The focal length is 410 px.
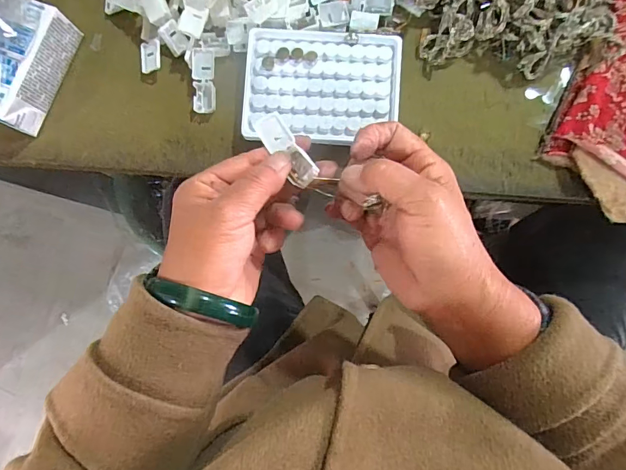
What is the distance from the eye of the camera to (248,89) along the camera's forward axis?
0.345 metres

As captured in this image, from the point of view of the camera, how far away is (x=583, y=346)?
22.8cm

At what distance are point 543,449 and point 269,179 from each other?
0.213 meters

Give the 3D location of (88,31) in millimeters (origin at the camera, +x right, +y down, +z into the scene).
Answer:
(-212, -192, 380)

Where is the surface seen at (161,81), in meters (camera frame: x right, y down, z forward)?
(-0.139, -0.140, 0.371)

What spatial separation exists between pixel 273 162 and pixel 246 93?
0.374 ft

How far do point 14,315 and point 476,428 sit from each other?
4.015 feet

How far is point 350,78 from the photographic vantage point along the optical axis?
34.6 centimetres

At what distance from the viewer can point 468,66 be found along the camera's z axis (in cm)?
36.2

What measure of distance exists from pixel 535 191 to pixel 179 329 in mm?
302

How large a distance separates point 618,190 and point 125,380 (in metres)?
0.379

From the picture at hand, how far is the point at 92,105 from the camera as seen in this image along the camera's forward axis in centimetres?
37.3

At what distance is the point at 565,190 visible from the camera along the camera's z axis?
345mm

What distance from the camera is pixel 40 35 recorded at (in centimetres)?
33.5

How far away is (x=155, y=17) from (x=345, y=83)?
0.569ft

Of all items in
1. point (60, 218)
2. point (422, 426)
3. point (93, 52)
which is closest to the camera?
point (422, 426)

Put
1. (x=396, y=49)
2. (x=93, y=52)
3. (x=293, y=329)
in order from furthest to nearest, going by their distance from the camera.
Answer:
(x=293, y=329), (x=93, y=52), (x=396, y=49)

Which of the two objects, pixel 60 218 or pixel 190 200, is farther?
pixel 60 218

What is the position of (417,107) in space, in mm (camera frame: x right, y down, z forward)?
(92, -112, 361)

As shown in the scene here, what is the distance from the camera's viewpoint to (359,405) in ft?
0.723

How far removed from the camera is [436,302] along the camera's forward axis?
0.809 ft

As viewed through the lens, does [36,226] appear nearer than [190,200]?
No

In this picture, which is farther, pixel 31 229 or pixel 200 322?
pixel 31 229
